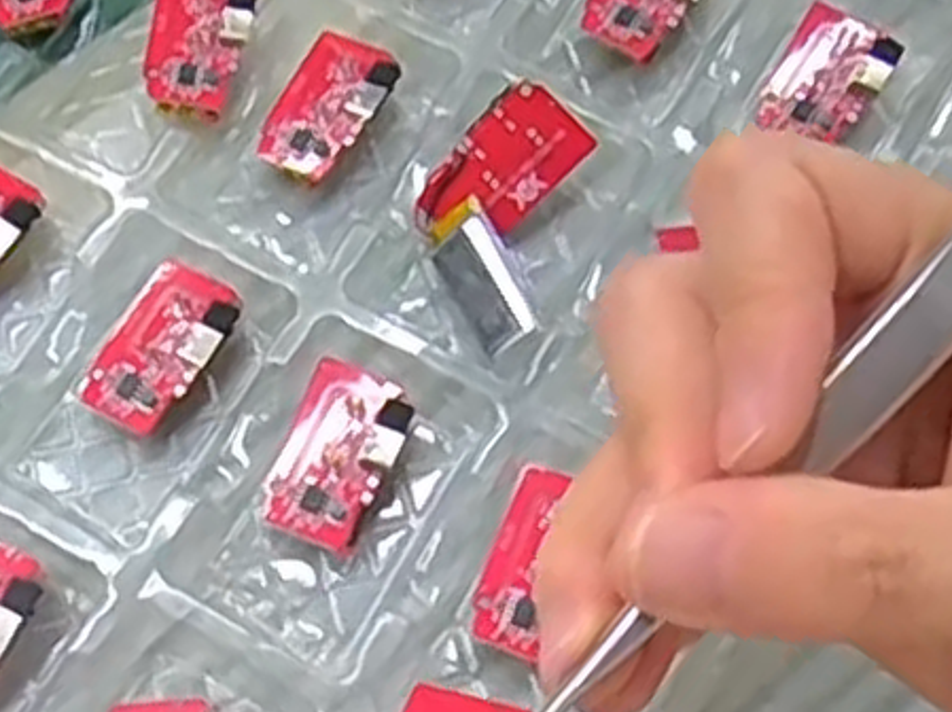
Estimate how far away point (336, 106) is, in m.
0.282
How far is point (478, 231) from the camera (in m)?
0.266
